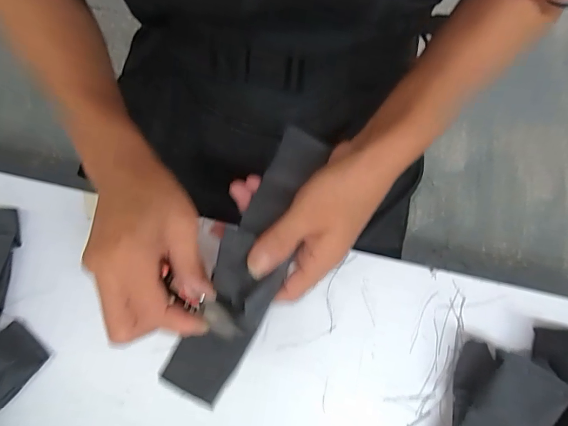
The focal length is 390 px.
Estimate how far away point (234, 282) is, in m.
0.247
